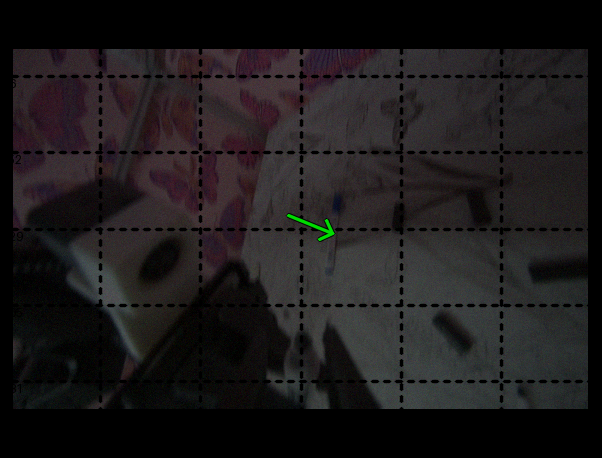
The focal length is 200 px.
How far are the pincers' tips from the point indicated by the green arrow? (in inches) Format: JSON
{"result_in": 11.1}
